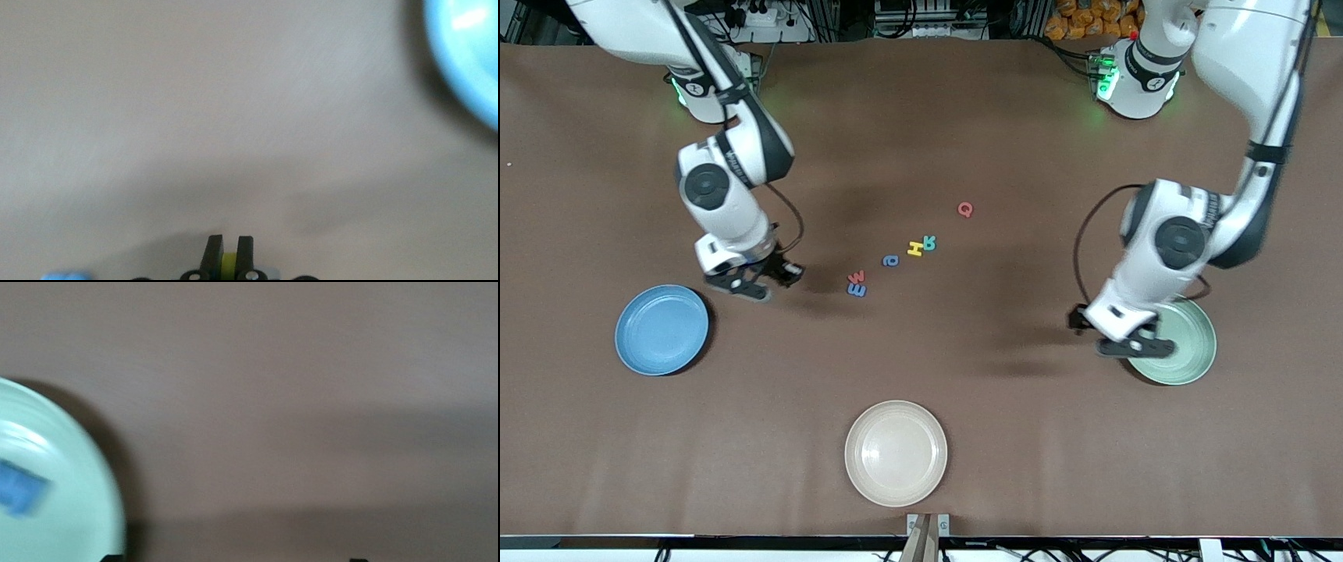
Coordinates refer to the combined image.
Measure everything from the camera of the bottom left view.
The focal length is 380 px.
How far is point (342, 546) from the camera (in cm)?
26.3
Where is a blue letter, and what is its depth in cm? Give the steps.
Location: (15, 488)
Edge pixels: (3, 508), (22, 468)
Apparent size = sqrt((22 - 3)^2 + (508 - 468)^2) = 44 px
Actual size: about 3.0 cm
Depth = focal length * actual size / apparent size = 380 * 3.0 / 44 = 25.9 cm
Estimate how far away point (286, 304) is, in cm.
25.5
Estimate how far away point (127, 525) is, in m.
0.27
